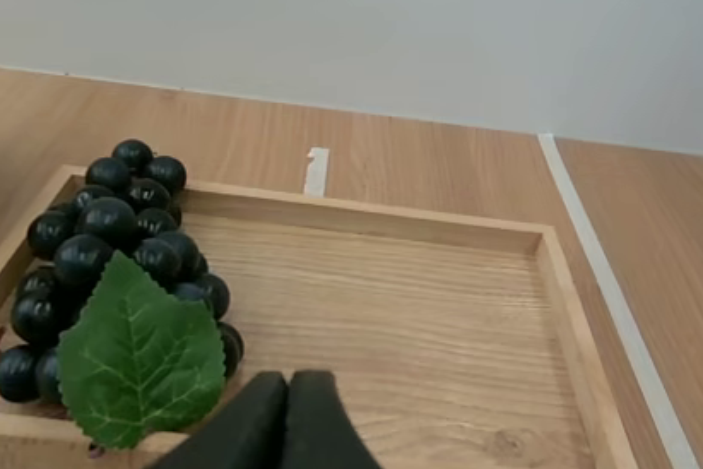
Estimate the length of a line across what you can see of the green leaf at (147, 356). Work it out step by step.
True span ≈ 5.1 cm
Edge pixels: (94, 441), (182, 302)
Span in pixels = √((182 - 94)² + (441 - 302)²) = 165 px
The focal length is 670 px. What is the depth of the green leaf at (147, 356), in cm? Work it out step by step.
Depth = focal length · true span / span in pixels = 670 · 5.1 / 165 = 20.7 cm
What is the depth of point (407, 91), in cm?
47.9
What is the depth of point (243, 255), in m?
0.326
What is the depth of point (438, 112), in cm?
48.7
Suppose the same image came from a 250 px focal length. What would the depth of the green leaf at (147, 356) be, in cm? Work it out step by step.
Depth = focal length · true span / span in pixels = 250 · 5.1 / 165 = 7.7 cm
